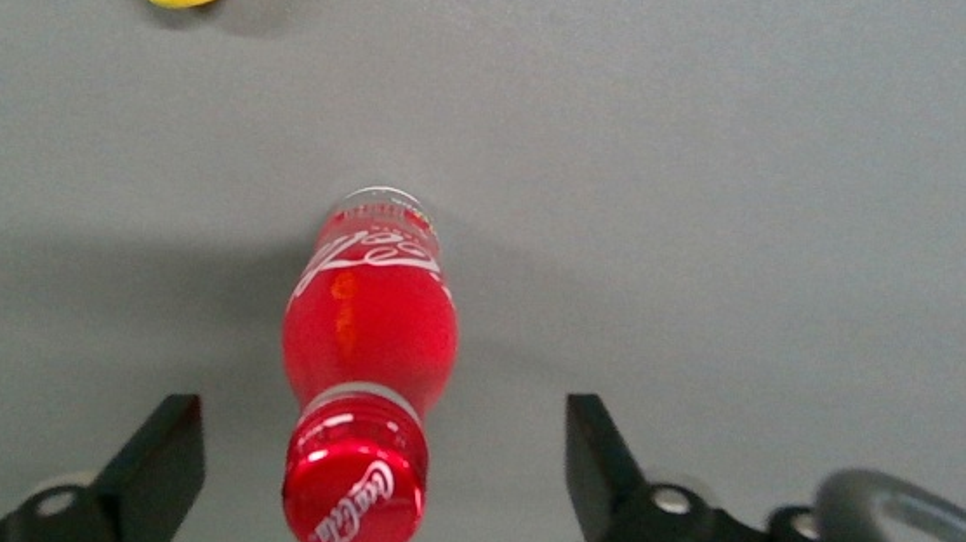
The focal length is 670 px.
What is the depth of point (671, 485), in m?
0.099
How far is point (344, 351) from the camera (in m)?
0.153
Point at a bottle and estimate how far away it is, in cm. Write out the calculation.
Position in the image: (369, 327)
Edges: (287, 375), (448, 376)
Apparent size = √((448 - 287)² + (376 - 375)²) = 161 px
Actual size ≈ 4.0 cm
Depth = focal length × actual size / apparent size = 670 × 4.0 / 161 = 16.6 cm
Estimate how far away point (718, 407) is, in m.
0.322
